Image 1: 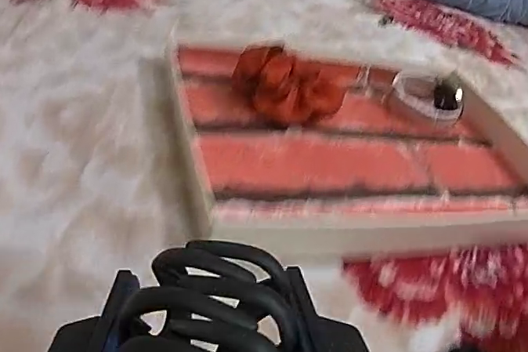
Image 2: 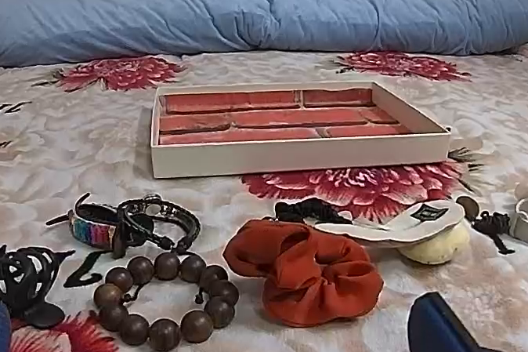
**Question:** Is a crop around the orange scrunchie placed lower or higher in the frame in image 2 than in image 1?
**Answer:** lower

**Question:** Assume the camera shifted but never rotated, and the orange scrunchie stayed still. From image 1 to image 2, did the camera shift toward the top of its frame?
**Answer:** yes

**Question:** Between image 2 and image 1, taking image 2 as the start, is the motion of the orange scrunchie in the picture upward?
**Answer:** yes

